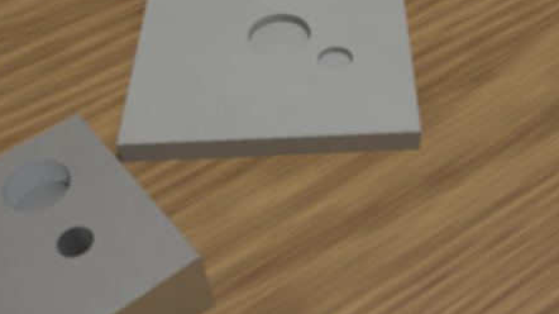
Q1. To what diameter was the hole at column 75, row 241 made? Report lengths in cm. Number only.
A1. 1.2

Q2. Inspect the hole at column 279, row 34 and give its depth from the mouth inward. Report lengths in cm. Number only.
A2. 0.5

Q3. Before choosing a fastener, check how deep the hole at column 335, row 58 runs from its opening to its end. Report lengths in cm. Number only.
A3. 0.3

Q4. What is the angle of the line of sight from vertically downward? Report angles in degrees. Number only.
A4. 41

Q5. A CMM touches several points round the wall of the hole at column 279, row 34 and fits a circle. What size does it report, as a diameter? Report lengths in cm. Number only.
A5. 2.7

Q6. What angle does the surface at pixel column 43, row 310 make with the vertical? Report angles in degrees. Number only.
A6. 90

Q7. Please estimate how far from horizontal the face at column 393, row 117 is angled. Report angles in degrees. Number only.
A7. 0

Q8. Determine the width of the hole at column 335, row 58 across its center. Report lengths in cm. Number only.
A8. 1.5

